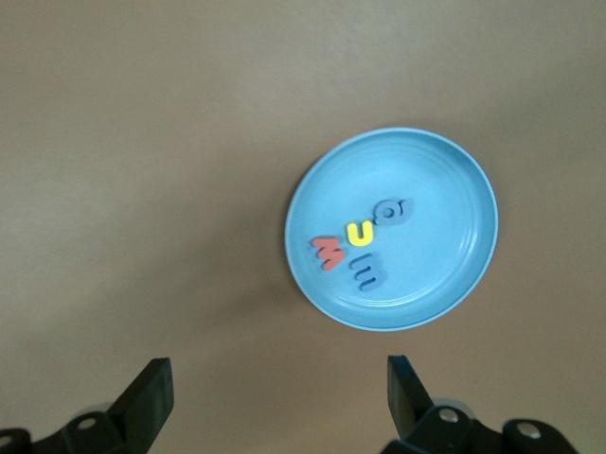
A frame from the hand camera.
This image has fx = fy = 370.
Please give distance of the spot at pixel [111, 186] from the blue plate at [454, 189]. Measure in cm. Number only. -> 32.4
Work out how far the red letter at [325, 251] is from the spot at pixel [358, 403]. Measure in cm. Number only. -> 19.8
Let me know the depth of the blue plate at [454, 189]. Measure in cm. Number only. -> 34.4
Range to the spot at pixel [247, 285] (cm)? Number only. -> 37.6
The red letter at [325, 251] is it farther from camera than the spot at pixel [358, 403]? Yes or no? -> No.
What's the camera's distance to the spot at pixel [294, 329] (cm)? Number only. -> 39.3
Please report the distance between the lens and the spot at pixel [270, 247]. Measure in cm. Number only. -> 36.5
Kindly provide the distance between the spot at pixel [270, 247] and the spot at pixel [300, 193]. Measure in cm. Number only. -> 6.9
